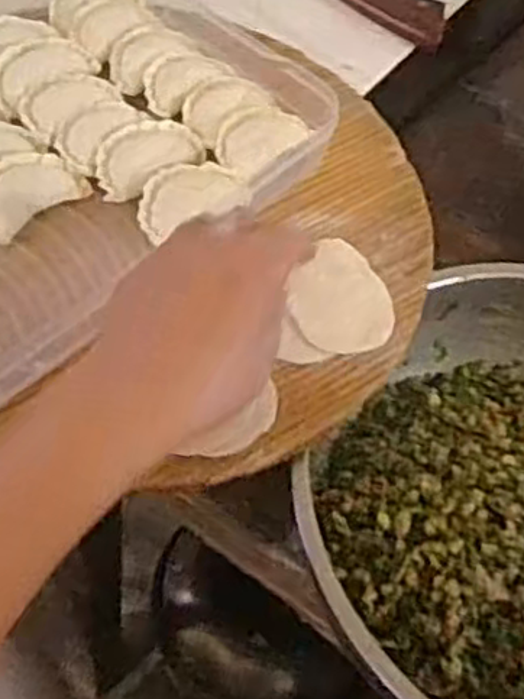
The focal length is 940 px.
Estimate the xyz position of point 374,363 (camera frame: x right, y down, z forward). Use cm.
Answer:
(5.9, 0.8, 50.3)

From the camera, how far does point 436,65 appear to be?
0.829m

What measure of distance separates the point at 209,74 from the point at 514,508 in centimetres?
31.9

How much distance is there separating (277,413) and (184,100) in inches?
8.44

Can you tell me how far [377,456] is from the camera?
56.9cm

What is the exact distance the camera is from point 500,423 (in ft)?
1.936

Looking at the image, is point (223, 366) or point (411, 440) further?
point (411, 440)

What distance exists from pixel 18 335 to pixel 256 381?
0.150 metres

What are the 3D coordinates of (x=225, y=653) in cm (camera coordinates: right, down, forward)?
(-4.2, 34.1, 105.7)

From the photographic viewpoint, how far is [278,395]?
1.581ft

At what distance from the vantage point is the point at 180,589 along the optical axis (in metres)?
1.043

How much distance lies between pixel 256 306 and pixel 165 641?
750 millimetres

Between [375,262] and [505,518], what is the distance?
16.4 centimetres

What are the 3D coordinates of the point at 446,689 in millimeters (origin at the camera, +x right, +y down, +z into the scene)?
(97, 179, 499)

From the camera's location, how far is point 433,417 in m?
0.592

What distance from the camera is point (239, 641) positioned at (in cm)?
105.7

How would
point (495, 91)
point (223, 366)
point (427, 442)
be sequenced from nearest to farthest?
point (223, 366) → point (427, 442) → point (495, 91)

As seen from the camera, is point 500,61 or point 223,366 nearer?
point 223,366

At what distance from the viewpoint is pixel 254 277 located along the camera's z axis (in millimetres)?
388

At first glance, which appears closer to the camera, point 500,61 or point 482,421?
point 482,421

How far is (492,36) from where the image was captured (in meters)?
0.823

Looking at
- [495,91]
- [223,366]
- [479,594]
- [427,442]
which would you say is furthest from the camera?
[495,91]

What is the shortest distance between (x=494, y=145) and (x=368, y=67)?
0.190 meters
